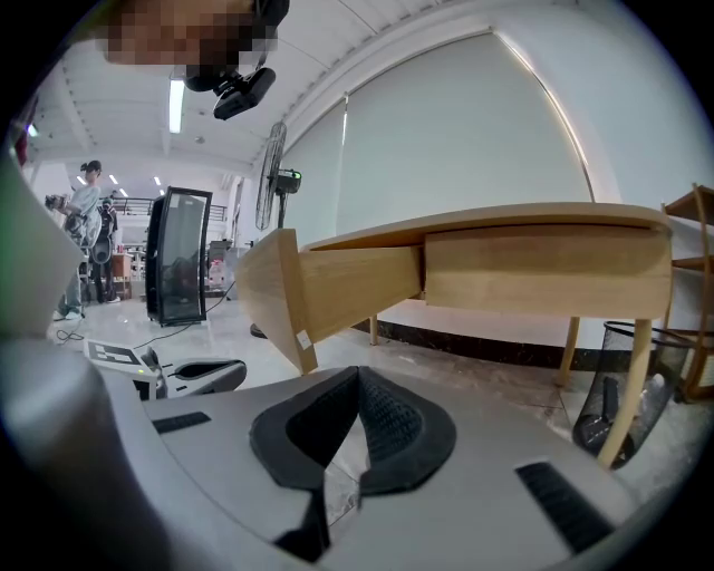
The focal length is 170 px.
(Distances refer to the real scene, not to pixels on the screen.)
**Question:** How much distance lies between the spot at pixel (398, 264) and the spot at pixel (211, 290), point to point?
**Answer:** about 352 centimetres

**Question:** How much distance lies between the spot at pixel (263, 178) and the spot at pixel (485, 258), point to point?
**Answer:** about 135 centimetres

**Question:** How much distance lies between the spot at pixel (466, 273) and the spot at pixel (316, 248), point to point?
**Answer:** about 35 centimetres

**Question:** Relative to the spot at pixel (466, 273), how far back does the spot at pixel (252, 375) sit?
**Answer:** about 30 centimetres

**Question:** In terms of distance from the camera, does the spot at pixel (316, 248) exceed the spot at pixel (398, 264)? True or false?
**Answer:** true

